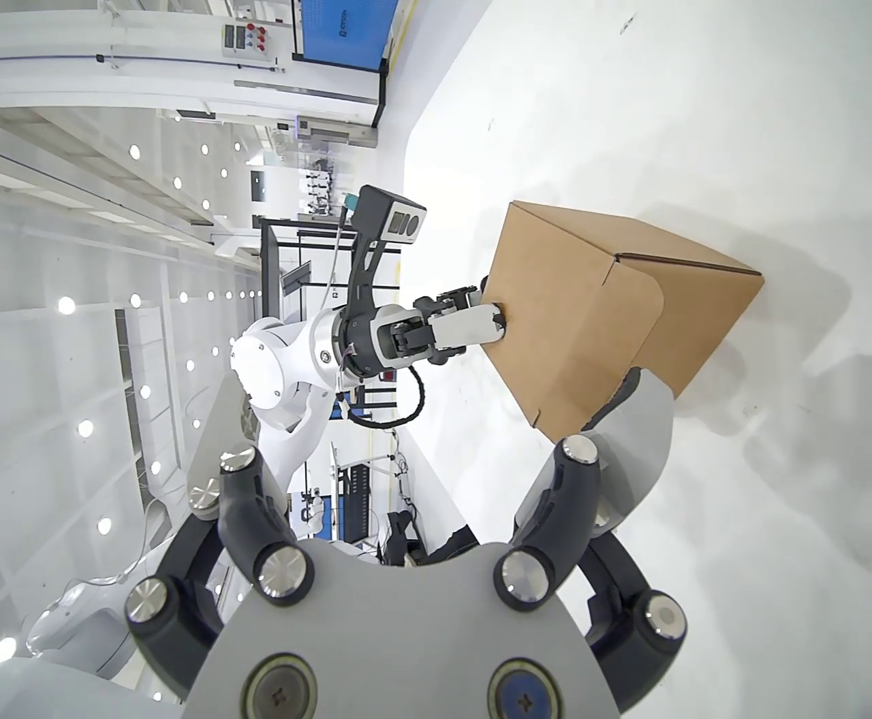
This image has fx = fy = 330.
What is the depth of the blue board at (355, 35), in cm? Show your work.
Physical size ≈ 70.2 cm
Opposite edges: (302, 35), (387, 35)
Size in pixels = 387 - 302 = 85 px
Depth = focal length · physical size / size in pixels = 330 · 70.2 / 85 = 272.5 cm
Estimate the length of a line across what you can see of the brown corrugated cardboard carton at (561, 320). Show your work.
Physical size ≈ 11.2 cm
Opposite edges: (484, 298), (704, 362)
Size in pixels = √((704 - 484)² + (362 - 298)²) = 229 px
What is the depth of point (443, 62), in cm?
190.3
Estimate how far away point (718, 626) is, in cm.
12.9
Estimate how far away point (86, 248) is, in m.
3.512
